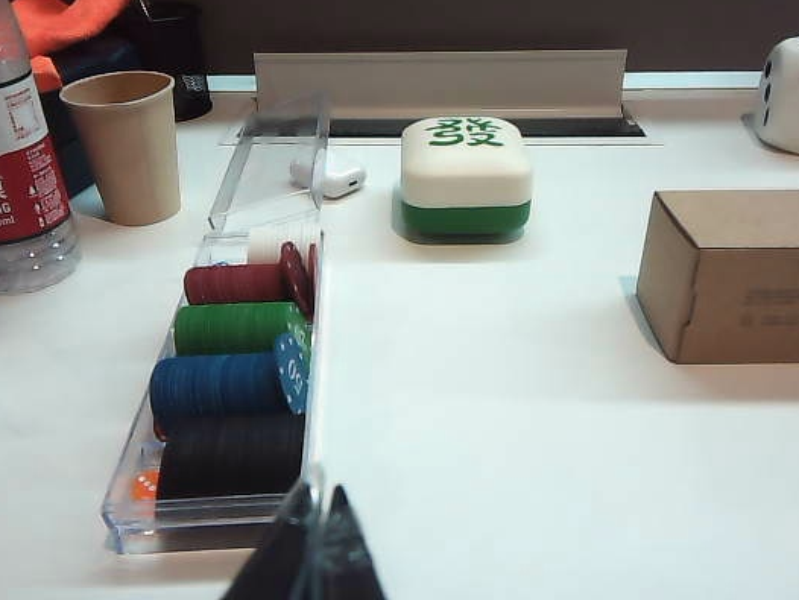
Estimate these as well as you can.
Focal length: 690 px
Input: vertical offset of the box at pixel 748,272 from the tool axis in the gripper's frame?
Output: 9.3 cm down
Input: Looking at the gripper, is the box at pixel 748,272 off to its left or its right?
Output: right
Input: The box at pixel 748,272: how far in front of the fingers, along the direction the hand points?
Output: around 21.4 cm
